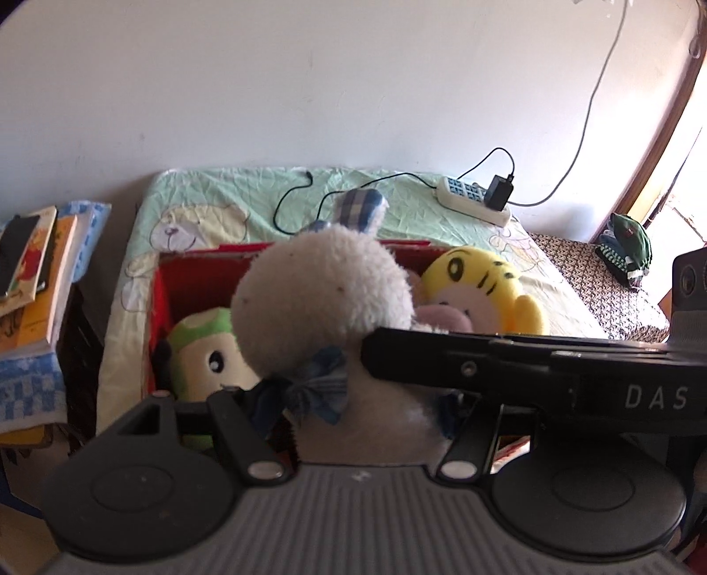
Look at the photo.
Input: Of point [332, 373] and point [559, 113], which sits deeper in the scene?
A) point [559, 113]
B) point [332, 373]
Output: A
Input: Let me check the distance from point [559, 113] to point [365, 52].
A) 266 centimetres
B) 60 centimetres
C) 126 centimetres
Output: B
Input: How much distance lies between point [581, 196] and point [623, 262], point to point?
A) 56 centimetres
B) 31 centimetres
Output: B
